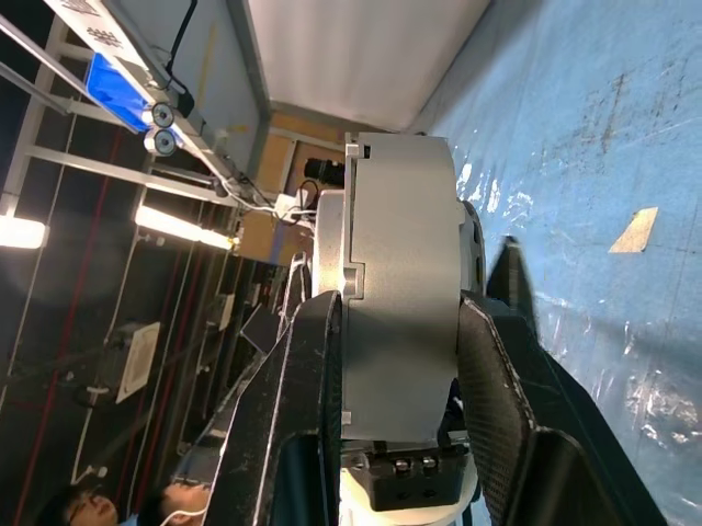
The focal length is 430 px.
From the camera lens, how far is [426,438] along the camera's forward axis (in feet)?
0.347

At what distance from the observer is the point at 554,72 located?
362 mm

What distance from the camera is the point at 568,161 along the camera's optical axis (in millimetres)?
303

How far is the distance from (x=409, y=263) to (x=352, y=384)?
1.20 inches

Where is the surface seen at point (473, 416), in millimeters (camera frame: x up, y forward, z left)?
(-28, 81, -24)

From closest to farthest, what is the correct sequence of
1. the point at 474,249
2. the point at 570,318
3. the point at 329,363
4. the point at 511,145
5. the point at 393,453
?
the point at 329,363 < the point at 474,249 < the point at 393,453 < the point at 570,318 < the point at 511,145

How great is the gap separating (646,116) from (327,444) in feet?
0.878

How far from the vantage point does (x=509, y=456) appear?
66 millimetres

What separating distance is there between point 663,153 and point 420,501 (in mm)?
208

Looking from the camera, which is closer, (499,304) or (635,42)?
(499,304)

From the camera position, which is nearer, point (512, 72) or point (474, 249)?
point (474, 249)

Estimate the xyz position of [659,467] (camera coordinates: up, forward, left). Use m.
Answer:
(-0.081, 0.174, -0.127)

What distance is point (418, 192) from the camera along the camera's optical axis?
0.323ft

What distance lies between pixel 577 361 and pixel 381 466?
15.1 cm

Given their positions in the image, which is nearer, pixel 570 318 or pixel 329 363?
pixel 329 363

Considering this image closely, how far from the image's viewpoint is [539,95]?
1.244 ft

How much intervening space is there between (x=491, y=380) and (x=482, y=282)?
3.5 cm

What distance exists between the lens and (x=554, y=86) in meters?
0.355

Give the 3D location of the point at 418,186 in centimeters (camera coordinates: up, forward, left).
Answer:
(1.8, 9.9, -1.6)

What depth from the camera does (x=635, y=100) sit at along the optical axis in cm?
25.0

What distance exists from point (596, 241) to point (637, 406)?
9.8cm

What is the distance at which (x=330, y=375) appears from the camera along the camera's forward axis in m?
0.070

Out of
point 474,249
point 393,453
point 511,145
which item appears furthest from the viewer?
point 511,145
